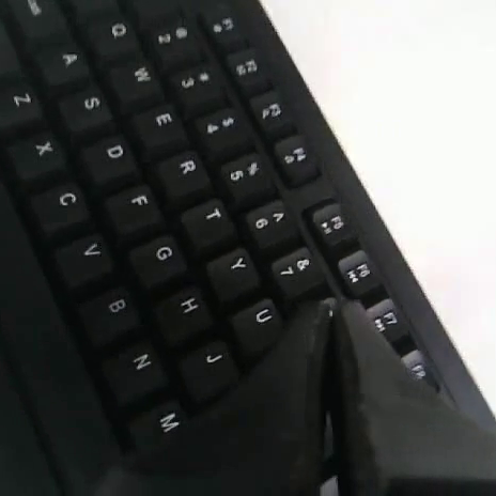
### Is the keyboard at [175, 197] leftwards compared to the claw?
A) No
B) Yes
B

### If the gripper moves 9cm in the direction it points, is it still short of the keyboard, or not?
A) No
B) Yes
A

### In the gripper's frame, where vertically is the keyboard compared with the gripper's line of pointing, in centimetres?
1.9cm up.

